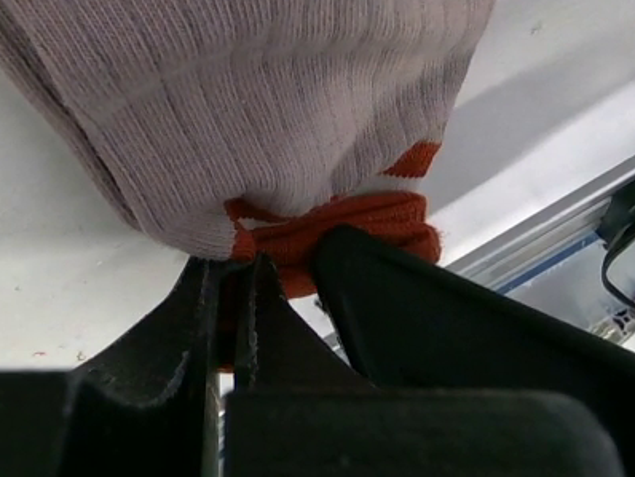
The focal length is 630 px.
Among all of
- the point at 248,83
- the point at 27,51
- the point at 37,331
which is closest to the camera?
the point at 27,51

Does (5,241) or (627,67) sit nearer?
(5,241)

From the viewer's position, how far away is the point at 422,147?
14.4 cm

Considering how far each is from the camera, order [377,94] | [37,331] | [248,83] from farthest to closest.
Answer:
[37,331] → [377,94] → [248,83]

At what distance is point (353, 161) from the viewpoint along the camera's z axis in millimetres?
133

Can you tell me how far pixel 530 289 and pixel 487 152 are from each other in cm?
19.3

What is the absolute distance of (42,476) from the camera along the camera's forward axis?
0.032 meters

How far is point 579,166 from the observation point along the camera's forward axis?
248 millimetres

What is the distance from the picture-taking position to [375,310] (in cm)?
14.1

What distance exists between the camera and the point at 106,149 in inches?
3.80

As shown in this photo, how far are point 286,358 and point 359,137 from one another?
0.059m

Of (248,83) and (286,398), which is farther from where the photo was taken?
(248,83)

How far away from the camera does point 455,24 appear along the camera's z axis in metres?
0.116

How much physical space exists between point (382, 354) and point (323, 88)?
0.199 ft

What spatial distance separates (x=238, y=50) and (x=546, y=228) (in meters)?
0.232

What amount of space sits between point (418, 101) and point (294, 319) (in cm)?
5.7

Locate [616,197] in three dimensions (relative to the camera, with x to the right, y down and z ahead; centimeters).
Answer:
(14.0, -2.0, 30.3)

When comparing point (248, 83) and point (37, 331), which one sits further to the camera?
point (37, 331)

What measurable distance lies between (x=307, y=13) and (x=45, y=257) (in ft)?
0.247

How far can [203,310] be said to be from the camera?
102 millimetres

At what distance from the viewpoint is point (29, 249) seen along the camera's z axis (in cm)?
12.2

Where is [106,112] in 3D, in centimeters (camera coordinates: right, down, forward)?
(-3.2, -1.9, 9.1)

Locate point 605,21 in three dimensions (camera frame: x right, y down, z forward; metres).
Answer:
(0.073, -0.055, 0.160)
